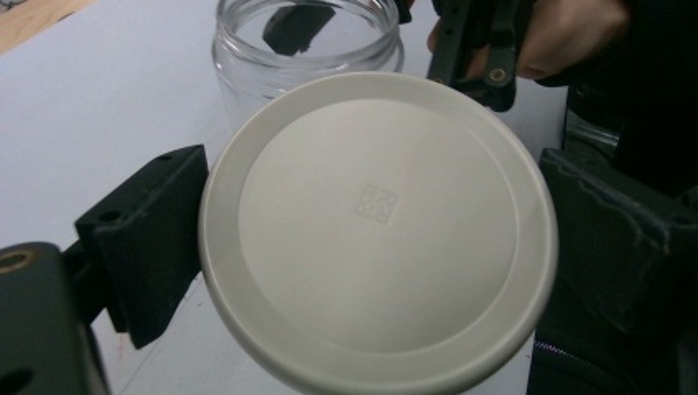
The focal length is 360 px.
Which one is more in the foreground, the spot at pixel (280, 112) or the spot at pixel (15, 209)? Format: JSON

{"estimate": "spot at pixel (280, 112)"}

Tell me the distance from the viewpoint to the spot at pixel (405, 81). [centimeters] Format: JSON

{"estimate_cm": 9}

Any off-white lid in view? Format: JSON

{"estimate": true}

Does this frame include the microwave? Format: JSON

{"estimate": false}

